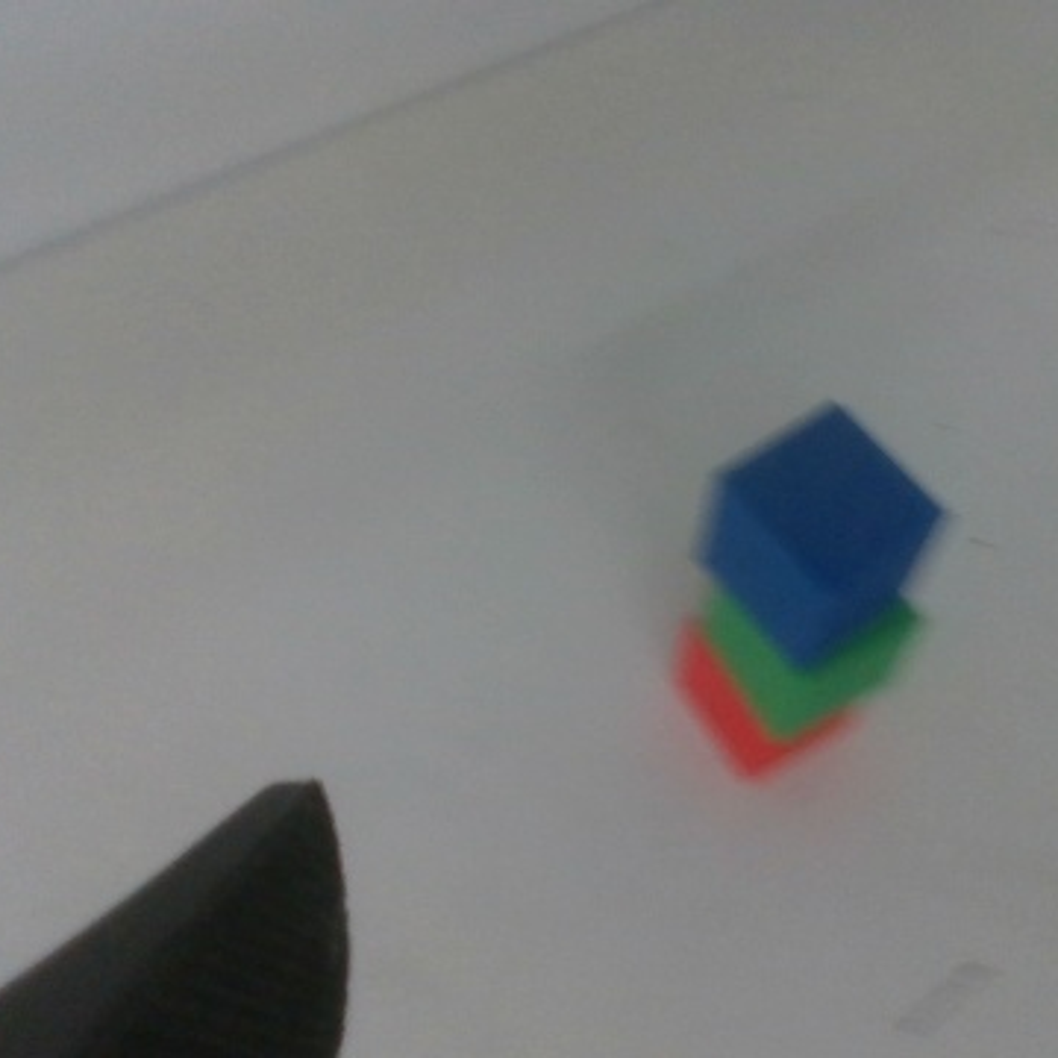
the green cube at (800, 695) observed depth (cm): 43.0
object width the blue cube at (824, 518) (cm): 6.4
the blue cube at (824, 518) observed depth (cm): 38.5
